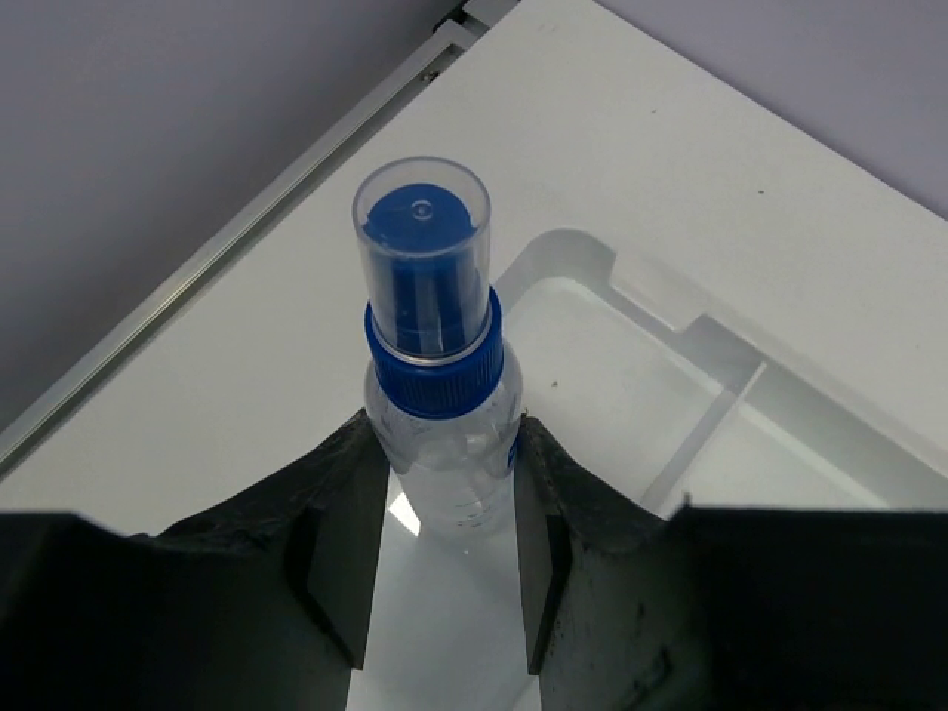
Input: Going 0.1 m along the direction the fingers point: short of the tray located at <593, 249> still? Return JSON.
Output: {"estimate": false}
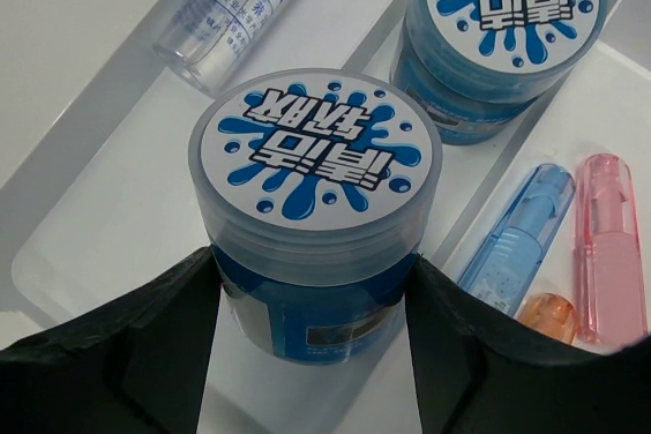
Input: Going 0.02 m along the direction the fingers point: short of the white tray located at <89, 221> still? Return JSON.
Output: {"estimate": true}
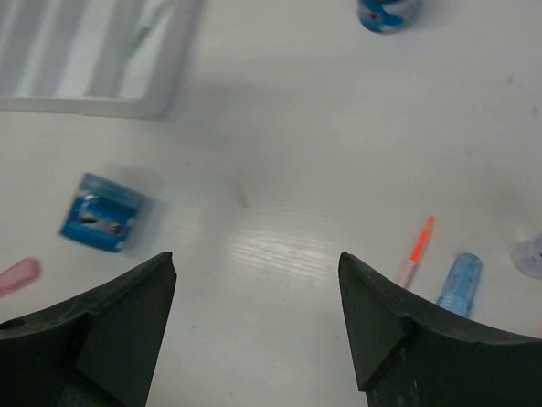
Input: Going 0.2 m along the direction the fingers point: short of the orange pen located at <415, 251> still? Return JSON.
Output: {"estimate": false}
